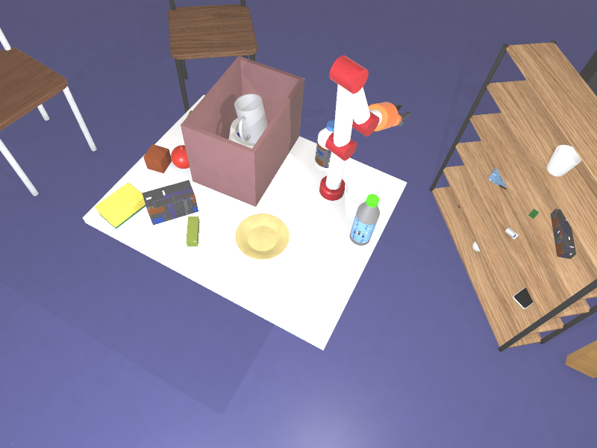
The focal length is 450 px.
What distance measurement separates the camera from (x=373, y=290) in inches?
82.23

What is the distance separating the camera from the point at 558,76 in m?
1.60

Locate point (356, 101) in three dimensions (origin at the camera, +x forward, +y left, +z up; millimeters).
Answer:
(968, -126, 267)

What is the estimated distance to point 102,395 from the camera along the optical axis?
69.55 inches

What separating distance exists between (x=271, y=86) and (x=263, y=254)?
0.48 metres

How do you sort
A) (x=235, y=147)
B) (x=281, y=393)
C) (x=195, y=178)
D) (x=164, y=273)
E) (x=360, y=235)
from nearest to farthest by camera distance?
1. (x=235, y=147)
2. (x=360, y=235)
3. (x=195, y=178)
4. (x=281, y=393)
5. (x=164, y=273)

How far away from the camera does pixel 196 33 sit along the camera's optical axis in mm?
2312

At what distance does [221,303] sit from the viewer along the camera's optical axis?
2.01m

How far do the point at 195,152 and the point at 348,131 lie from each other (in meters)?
0.40

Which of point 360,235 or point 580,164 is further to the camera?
point 580,164

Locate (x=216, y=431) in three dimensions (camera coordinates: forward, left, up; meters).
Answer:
(1.721, 0.319, -0.803)

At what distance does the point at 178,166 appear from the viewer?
1.26 m

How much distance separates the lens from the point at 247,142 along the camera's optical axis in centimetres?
123.1

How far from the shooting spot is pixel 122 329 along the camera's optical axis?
1914 mm

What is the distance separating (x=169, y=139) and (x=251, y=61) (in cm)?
34.4

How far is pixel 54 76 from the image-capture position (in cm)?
207.2

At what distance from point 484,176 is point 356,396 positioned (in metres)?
1.13

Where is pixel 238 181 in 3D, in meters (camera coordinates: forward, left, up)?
(1.166, 0.157, 0.112)

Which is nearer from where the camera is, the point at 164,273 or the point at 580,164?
the point at 580,164

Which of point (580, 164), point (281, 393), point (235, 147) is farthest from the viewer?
point (281, 393)

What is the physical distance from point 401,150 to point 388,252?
2.282ft

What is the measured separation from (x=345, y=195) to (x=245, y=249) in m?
0.29
